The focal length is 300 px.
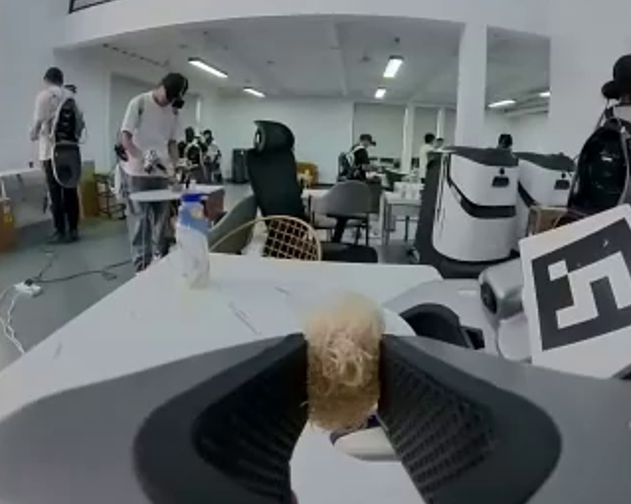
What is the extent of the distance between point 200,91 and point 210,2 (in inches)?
102.09

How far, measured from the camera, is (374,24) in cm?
254.0

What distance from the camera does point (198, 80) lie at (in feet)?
15.415

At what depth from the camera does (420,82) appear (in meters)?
4.149

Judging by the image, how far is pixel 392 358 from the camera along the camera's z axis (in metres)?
0.102

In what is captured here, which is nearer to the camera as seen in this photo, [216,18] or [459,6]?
[459,6]

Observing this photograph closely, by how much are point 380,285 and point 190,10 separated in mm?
3536

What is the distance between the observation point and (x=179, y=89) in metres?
1.903

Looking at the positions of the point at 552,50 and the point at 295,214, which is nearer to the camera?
the point at 295,214

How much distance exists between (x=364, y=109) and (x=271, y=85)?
5.382ft

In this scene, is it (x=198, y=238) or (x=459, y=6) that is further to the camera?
(x=459, y=6)

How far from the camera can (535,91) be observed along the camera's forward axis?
3.578 meters

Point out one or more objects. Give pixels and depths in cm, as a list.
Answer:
- tan fibre scrubber [343,360]: 10.6 cm

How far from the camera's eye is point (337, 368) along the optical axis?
10.7cm

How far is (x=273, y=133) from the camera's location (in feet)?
4.611

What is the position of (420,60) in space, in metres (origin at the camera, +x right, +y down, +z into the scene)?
(1.487, -2.687, 3.499)

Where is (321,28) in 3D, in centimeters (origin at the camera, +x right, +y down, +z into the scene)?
(3.7, -253.7, 280.5)

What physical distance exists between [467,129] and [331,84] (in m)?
2.650
